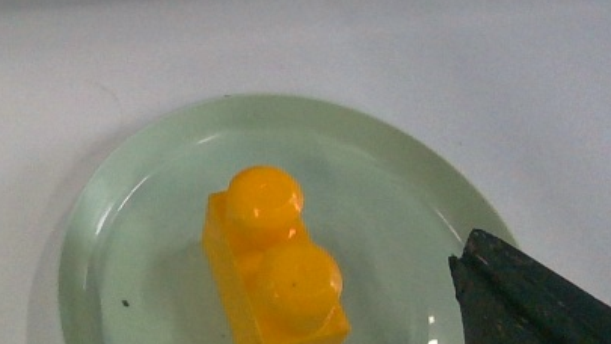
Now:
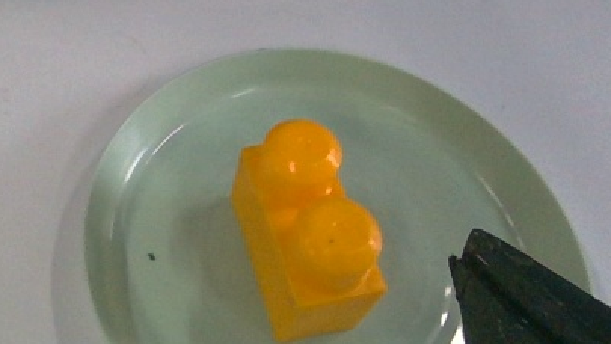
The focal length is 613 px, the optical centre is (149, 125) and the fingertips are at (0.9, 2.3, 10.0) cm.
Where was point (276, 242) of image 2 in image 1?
[243, 286]
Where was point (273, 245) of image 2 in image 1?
[241, 289]
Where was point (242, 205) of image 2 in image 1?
[211, 250]
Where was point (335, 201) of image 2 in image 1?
[297, 244]
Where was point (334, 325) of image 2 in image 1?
out of view
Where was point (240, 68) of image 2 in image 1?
[207, 115]
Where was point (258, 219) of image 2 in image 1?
[226, 264]
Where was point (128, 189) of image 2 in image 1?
[102, 237]
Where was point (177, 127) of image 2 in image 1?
[147, 174]
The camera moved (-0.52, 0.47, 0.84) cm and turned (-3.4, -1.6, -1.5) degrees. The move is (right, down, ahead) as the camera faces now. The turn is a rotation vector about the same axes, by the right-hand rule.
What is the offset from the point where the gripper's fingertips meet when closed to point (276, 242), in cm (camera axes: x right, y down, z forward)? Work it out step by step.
Same point in image 1: (243, 286)
Lens distortion: small
Without the rotation = (243, 286) rotated by (3.4, 1.6, 1.5) degrees = (255, 251)
Parallax in x = 255 - 276 = -21 px
Pixels from centre = 255 - 149 = 106 px
Depth = (focal length * move right - pixels from centre * move ahead) / parallax = (613 * (-0.52) - 106 * 0.84) / (-21) = (-318.76 - 89.04) / (-21) = -407.8 / (-21) = 19.4 cm
Right of the camera = (x - centre x) * depth / focal length = (276 - 149) * 19.4 / 613 = 4.0 cm
Down from the camera = (y - centre y) * depth / focal length = (242 - 125) * 19.4 / 613 = 3.7 cm
From the fingertips = (right, down, depth) - fingertips = (4.0, 3.7, 19.4) - (0.9, 2.3, 10.0) = (3.1, 1.4, 9.4) cm
Between the fingers? no
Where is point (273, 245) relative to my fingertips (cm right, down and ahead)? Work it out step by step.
Same point in image 1: (241, 289)
Lens distortion: small
Without the rotation = (241, 289) rotated by (3.4, 1.6, 1.5) degrees = (253, 254)
Parallax in x = 253 - 273 = -20 px
Pixels from centre = 253 - 149 = 104 px
Depth = (focal length * move right - pixels from centre * move ahead) / parallax = (613 * (-0.52) - 104 * 0.84) / (-20) = (-318.76 - 87.36) / (-20) = -406.12 / (-20) = 20.3 cm
Right of the camera = (x - centre x) * depth / focal length = (273 - 149) * 20.3 / 613 = 4.1 cm
Down from the camera = (y - centre y) * depth / focal length = (245 - 125) * 20.3 / 613 = 4.0 cm
From the fingertips = (right, down, depth) - fingertips = (4.1, 4.0, 20.3) - (0.9, 2.3, 10.0) = (3.2, 1.7, 10.3) cm
Between the fingers? no
